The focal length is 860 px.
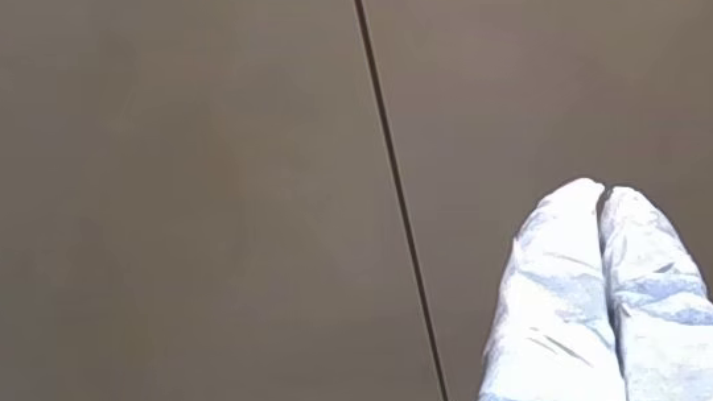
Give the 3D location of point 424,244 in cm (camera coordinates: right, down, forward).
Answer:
(5.9, 3.7, 73.9)

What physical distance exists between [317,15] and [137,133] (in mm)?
172

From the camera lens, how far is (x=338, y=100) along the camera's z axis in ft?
2.10

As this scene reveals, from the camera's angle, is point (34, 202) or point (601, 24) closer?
point (601, 24)

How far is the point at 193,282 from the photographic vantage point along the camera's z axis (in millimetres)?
790

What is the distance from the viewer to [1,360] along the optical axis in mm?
884

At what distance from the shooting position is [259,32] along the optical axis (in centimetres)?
60.6

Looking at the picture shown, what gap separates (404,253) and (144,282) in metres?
0.23

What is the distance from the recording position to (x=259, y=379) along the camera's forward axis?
2.917 feet

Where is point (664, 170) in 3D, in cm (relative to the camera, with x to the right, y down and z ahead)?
(24.2, -2.5, 65.7)

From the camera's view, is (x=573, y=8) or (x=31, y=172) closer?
(x=573, y=8)

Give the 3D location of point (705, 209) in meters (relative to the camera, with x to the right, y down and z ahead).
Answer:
(0.287, 0.005, 0.681)

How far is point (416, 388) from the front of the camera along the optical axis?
88.9 centimetres

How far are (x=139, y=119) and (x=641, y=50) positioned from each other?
1.176 feet

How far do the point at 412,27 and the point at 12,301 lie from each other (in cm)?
45.0

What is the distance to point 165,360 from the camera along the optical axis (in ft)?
2.87

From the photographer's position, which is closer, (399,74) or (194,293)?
(399,74)

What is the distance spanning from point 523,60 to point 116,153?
12.14 inches

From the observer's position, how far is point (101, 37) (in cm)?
62.1

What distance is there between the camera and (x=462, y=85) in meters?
0.62

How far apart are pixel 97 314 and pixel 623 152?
19.23 inches
